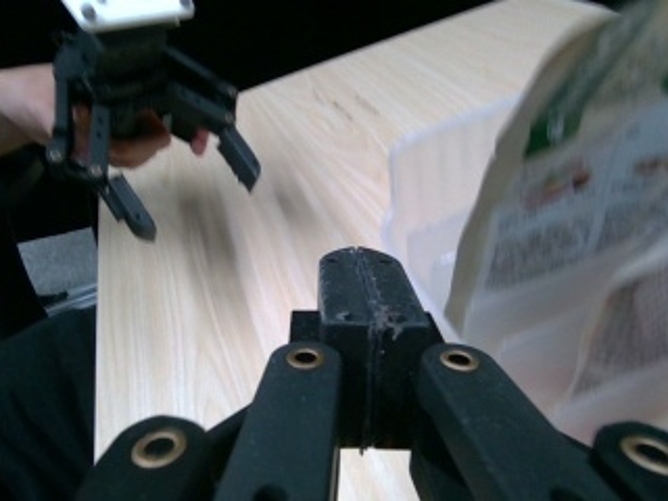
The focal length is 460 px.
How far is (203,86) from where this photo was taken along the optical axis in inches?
11.81

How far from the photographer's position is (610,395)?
0.163 metres

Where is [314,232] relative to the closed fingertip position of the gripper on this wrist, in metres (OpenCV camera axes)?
(-0.018, -0.020, 0.231)

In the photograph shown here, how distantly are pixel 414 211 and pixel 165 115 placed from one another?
8.12 inches

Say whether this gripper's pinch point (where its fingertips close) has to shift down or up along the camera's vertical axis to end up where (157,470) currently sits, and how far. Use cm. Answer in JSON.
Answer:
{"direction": "down", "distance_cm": 1.8}

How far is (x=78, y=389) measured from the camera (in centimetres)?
33.5

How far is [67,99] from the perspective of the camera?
0.253m

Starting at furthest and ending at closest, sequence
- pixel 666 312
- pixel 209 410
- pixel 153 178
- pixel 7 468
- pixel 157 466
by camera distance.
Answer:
pixel 153 178
pixel 7 468
pixel 209 410
pixel 666 312
pixel 157 466

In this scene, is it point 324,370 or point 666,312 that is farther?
point 666,312

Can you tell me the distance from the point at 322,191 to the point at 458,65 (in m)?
0.240

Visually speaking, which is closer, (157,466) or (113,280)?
(157,466)

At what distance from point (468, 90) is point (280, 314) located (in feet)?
1.006

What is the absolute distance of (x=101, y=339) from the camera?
0.989 feet

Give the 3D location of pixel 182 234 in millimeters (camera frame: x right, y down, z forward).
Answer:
(-125, -13, 369)

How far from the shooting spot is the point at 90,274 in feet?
4.242

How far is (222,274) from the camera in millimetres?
327

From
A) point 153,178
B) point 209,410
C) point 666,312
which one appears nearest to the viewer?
point 666,312

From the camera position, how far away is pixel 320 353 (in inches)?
2.78

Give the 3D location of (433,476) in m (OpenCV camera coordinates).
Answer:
(0.015, 0.034, 0.069)

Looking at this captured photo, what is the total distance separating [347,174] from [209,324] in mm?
174

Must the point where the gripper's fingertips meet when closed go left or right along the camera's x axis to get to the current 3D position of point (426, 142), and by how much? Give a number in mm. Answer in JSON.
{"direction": "right", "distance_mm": 47}

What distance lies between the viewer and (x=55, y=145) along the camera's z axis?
9.49 inches

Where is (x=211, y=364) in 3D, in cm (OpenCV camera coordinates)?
(-7.5, 6.9, 27.3)

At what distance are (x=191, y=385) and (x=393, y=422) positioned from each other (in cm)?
21.4

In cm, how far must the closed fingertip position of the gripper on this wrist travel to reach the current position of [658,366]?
13.2

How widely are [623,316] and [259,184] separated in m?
0.309

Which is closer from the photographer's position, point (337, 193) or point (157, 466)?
point (157, 466)
